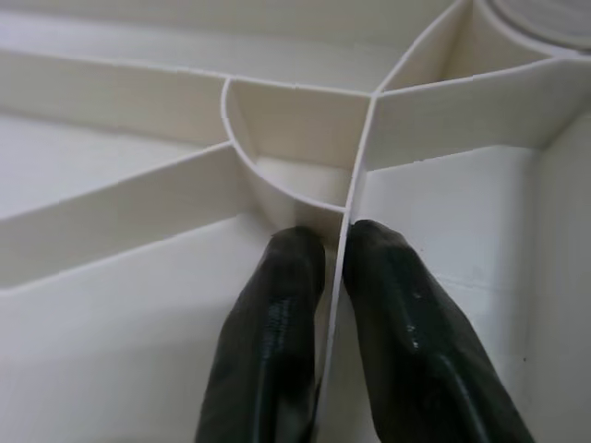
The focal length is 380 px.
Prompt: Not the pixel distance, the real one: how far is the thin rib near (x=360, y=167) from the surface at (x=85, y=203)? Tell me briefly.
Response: They're about 8.0 centimeters apart.

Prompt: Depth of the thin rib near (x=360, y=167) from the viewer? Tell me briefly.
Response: About 10.4 centimeters from the camera.

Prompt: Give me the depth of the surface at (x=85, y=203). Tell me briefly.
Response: 10.6 centimeters or so.

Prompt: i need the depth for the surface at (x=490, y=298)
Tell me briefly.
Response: 9.6 centimeters, roughly.

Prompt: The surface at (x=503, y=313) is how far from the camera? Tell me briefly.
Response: Looks like 9.4 centimeters.

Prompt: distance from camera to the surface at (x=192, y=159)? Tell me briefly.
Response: It's 9.9 centimeters away.

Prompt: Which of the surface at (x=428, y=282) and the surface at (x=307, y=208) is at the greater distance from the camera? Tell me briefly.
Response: The surface at (x=307, y=208) is further.

